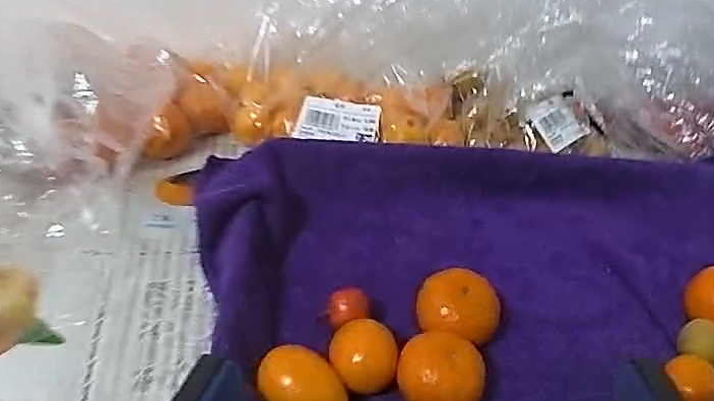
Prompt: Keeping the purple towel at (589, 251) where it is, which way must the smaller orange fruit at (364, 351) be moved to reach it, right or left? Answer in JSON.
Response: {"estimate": "right"}

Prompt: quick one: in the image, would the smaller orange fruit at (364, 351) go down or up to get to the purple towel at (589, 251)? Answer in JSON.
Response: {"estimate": "up"}

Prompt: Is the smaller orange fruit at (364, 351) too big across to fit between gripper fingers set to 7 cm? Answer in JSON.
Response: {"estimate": false}

